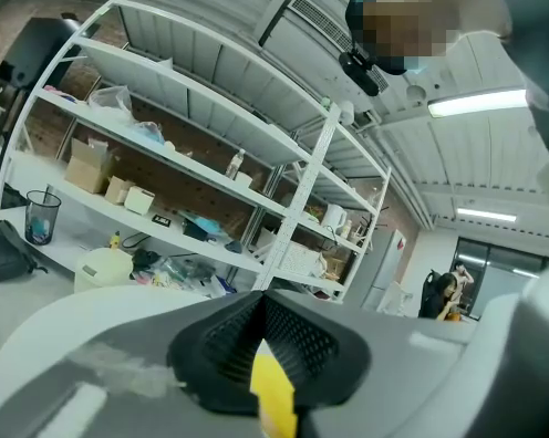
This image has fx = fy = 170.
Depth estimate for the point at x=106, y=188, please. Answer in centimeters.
70.7 centimeters
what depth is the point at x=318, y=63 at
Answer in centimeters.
124.9 centimeters
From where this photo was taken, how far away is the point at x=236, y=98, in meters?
1.312 meters
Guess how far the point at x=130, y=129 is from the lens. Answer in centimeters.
59.6 centimeters
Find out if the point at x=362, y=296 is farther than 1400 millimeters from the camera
yep
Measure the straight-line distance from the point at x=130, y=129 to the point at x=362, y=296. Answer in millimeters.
2849 millimeters
